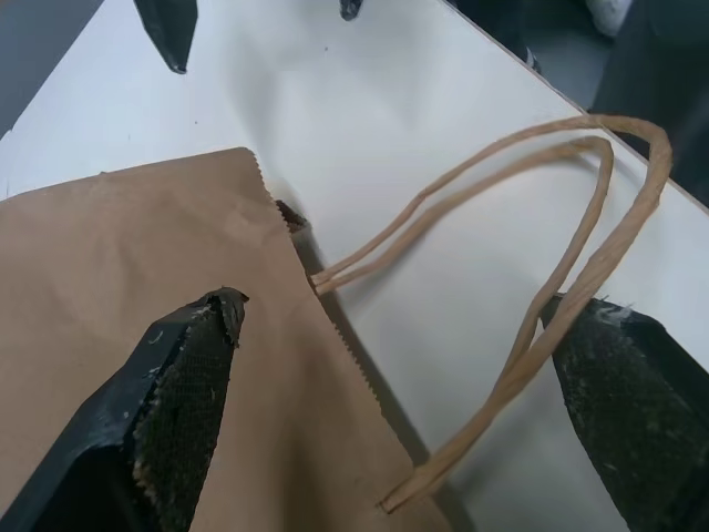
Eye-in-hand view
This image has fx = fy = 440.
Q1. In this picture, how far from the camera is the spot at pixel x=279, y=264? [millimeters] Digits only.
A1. 143

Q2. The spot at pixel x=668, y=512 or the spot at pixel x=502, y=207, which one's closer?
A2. spot at pixel x=668, y=512

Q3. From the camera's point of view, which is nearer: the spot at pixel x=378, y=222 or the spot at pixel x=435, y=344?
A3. spot at pixel x=435, y=344

